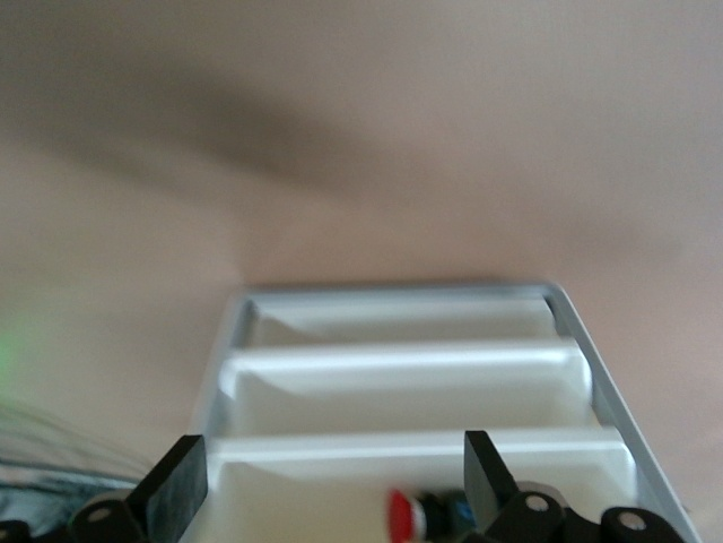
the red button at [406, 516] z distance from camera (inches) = 11.1
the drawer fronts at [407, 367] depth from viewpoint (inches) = 12.8
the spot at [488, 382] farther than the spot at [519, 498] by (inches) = 8.8
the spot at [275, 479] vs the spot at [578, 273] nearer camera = spot at [275, 479]
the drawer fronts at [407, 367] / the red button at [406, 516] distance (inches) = 3.9
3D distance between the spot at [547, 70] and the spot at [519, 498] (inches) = 10.0
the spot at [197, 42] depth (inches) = 10.2
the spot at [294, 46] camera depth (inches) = 10.3
